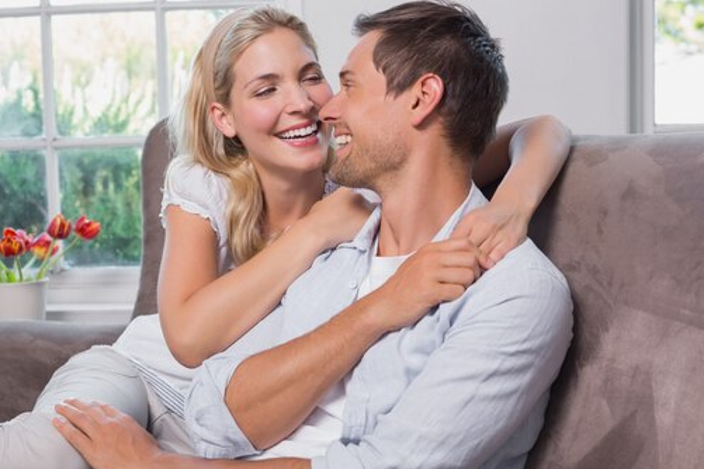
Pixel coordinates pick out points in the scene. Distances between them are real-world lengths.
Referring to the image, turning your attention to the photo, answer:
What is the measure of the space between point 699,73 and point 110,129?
2008 millimetres

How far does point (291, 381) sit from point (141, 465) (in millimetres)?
311

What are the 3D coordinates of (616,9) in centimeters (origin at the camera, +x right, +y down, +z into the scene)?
(79, -68, 327)

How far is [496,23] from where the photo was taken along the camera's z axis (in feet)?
10.7

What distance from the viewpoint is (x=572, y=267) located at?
1618mm

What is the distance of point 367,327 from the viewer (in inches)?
59.7

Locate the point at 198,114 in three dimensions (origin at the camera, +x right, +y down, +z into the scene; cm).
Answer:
(-31, -24, 219)

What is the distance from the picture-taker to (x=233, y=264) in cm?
212

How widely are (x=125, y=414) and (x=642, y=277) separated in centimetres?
91

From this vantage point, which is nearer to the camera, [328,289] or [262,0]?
[328,289]

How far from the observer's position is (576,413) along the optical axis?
1538mm

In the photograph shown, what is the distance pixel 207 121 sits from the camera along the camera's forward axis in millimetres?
2188

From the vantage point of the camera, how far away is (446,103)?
166 cm

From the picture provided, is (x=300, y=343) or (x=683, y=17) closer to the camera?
(x=300, y=343)

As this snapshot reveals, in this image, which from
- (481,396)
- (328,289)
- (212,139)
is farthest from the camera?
(212,139)

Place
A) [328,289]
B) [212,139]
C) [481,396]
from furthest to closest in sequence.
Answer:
[212,139], [328,289], [481,396]

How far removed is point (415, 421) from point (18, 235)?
2.10 metres

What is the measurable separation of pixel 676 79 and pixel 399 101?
2284 mm

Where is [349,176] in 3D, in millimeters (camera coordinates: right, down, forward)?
(-4, -91, 1687)

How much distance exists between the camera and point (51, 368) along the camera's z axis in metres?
2.35

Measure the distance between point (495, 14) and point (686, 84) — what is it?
2.74 ft

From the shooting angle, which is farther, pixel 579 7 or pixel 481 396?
pixel 579 7

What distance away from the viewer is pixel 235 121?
212cm
